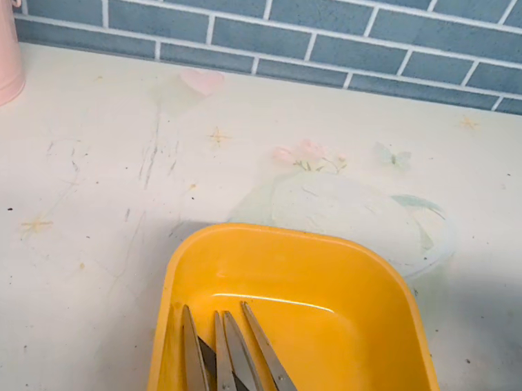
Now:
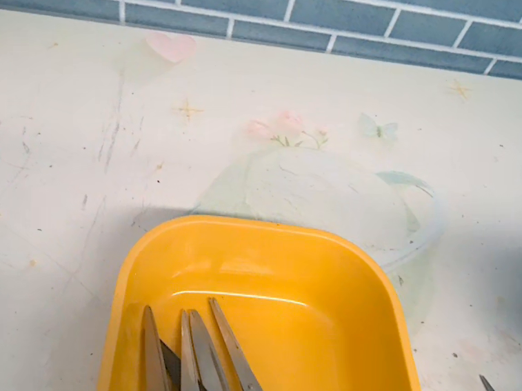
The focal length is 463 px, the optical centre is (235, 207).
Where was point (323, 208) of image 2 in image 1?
[343, 226]
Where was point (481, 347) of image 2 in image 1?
[492, 355]
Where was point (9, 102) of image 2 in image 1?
[60, 126]
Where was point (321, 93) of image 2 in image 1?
[339, 124]
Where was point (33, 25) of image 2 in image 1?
[80, 60]
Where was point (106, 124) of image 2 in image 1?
[145, 147]
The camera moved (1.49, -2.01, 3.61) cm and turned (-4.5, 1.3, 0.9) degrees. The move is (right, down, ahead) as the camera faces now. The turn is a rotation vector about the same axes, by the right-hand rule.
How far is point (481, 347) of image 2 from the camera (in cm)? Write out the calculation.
Same point in image 1: (492, 355)
Lens distortion: small, but non-square pixels can throw off triangulation
Depth ≈ 34.6 cm
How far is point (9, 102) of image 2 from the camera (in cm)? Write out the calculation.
Same point in image 1: (60, 126)
Lens distortion: small, but non-square pixels can throw off triangulation
Depth ≈ 40.5 cm
